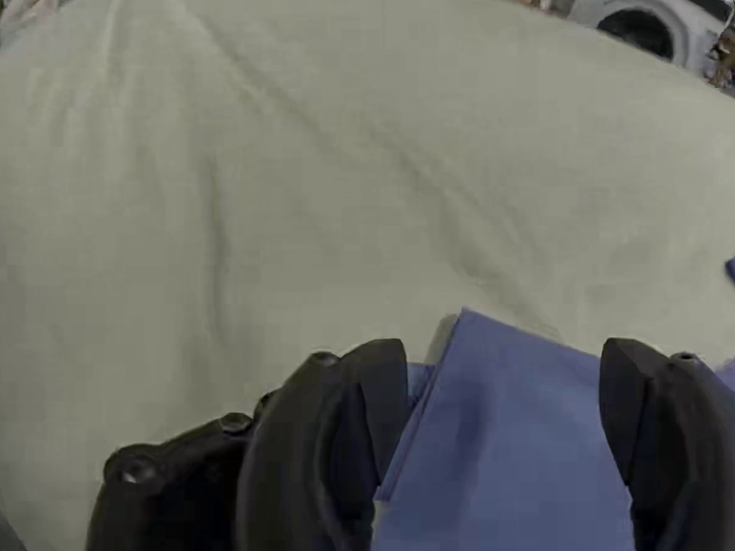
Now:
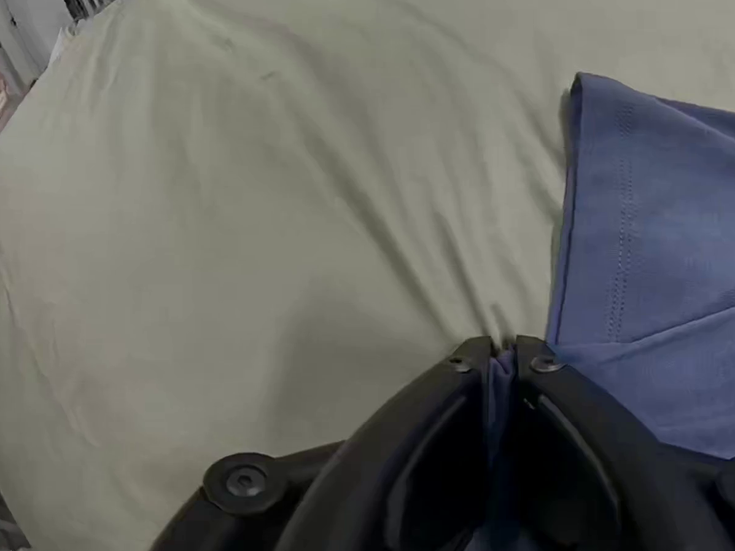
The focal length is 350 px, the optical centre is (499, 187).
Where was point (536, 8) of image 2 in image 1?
[480, 140]
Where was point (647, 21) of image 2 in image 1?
[554, 159]
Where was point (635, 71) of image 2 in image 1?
[534, 201]
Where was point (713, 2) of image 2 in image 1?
[613, 140]
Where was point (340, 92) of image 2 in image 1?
[350, 184]
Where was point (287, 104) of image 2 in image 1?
[312, 183]
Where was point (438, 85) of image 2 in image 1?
[413, 194]
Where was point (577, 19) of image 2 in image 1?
[505, 154]
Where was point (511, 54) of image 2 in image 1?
[458, 179]
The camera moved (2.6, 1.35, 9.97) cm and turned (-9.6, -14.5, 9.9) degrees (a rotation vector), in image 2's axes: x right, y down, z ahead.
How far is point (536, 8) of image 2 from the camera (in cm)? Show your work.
Same point in image 1: (480, 140)
Lens distortion: too large to triangulate
Depth ≈ 19.7 cm
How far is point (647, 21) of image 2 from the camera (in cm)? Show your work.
Same point in image 1: (554, 159)
Lens distortion: too large to triangulate
Depth ≈ 20.2 cm
